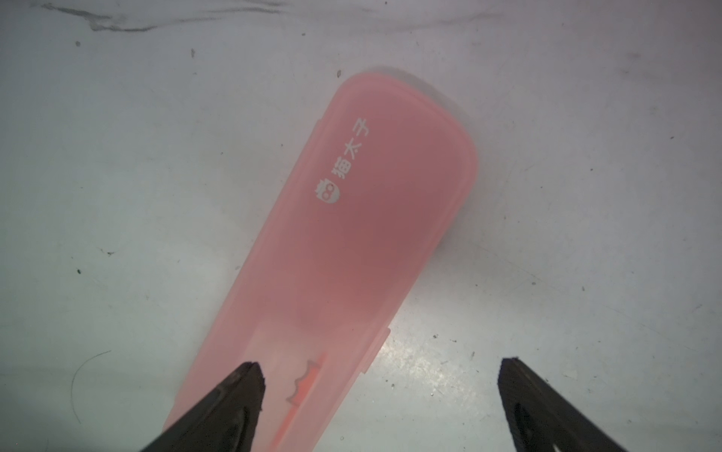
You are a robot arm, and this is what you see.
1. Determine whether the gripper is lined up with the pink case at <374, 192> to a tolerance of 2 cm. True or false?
False.
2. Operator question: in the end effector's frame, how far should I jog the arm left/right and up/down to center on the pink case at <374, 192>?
Right by 0.2 cm / up by 4.6 cm.
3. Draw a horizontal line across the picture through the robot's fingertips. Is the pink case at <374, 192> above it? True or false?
True.
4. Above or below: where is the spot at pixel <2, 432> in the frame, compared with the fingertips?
Below.
